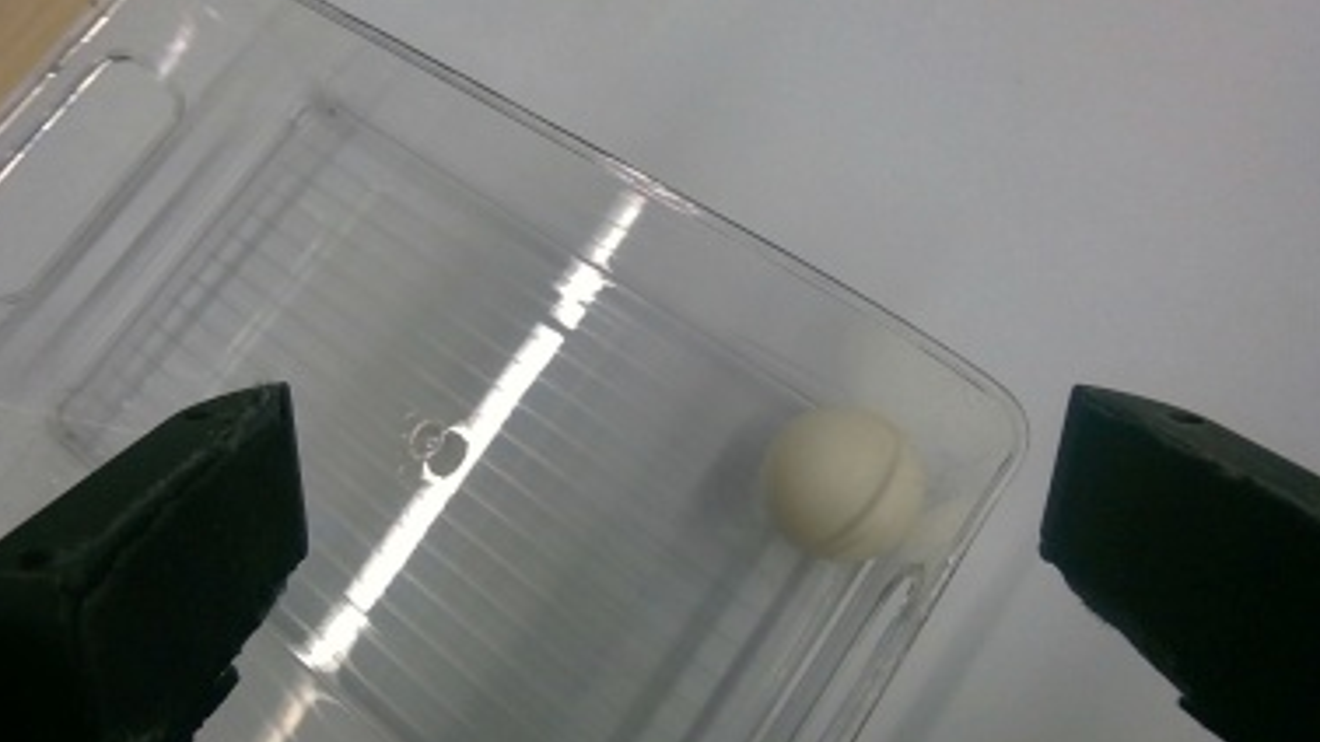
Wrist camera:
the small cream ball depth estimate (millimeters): 181
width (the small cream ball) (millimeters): 37
